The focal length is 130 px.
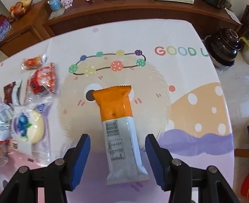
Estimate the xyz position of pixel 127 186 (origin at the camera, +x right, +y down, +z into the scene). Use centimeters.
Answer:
(0.5, 11.5, 15.0)

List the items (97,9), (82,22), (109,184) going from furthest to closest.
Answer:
1. (82,22)
2. (97,9)
3. (109,184)

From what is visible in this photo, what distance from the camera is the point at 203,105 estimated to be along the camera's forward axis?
0.176 m

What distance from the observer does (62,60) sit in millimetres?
213

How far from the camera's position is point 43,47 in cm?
23.0

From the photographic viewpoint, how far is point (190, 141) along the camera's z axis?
6.37 inches

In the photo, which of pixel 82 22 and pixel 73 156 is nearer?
pixel 73 156

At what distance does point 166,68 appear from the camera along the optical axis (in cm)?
19.6

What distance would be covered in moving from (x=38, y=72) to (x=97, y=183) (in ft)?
0.622

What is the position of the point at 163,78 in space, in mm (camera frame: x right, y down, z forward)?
(60, -35, 192)

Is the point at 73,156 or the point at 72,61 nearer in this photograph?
the point at 73,156

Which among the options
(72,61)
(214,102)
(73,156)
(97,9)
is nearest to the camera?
(73,156)

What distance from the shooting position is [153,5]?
0.693m

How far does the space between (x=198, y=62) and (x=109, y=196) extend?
0.258 m

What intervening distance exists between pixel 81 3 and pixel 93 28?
831mm

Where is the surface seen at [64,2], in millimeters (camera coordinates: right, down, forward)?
(-458, -780, 711)

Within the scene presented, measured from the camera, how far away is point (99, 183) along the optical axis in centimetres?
15.2

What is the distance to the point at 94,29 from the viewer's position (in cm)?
23.2

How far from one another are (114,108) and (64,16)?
3.019 ft

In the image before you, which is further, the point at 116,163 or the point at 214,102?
the point at 214,102

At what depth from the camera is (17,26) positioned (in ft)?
1.938

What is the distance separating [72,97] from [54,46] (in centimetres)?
13.3

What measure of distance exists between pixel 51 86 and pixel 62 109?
0.041m
